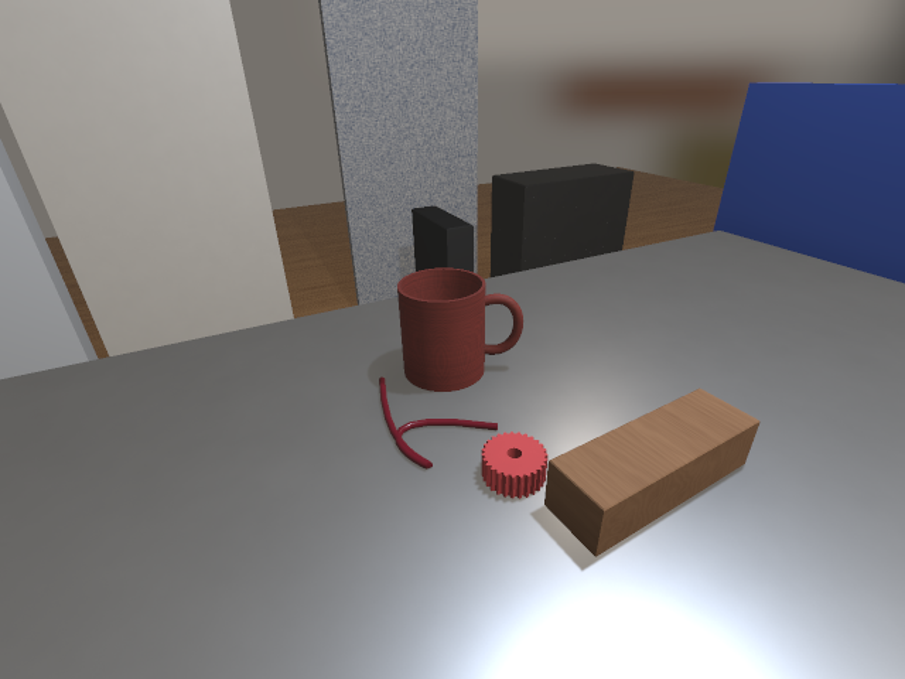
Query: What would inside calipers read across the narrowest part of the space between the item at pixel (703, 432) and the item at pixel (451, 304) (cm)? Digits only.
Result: 14.6
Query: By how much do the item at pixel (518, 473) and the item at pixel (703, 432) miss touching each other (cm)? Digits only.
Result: 1.1
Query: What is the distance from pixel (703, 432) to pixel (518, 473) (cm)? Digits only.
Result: 13.1
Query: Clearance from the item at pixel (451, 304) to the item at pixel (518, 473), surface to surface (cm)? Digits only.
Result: 9.2
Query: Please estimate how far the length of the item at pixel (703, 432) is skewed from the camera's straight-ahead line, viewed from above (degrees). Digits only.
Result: 60
